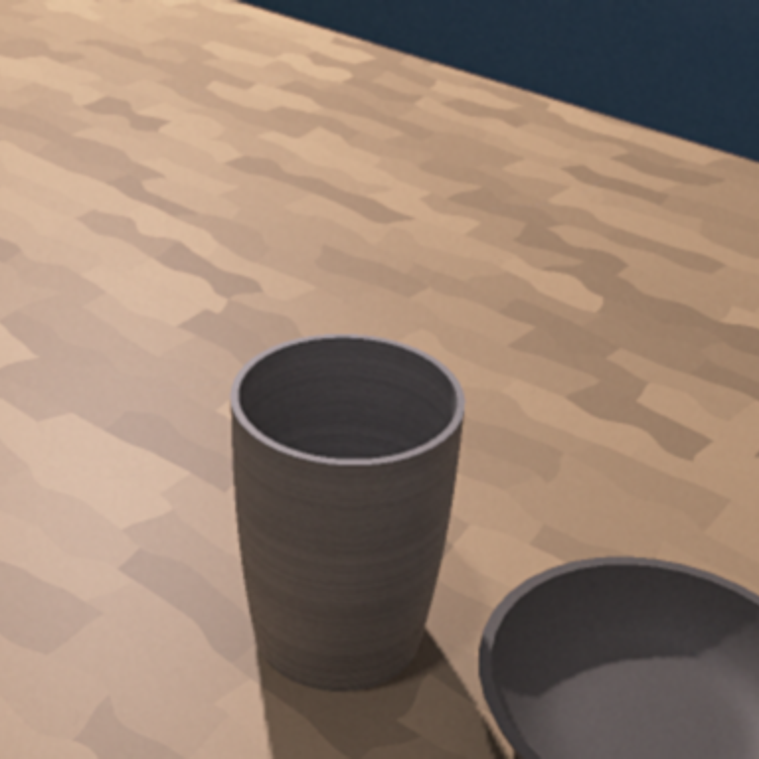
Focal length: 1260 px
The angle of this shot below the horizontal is 33 deg.
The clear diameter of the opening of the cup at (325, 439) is 2.0 inches.
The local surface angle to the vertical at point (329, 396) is 1 deg.
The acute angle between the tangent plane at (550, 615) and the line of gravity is 40 deg.
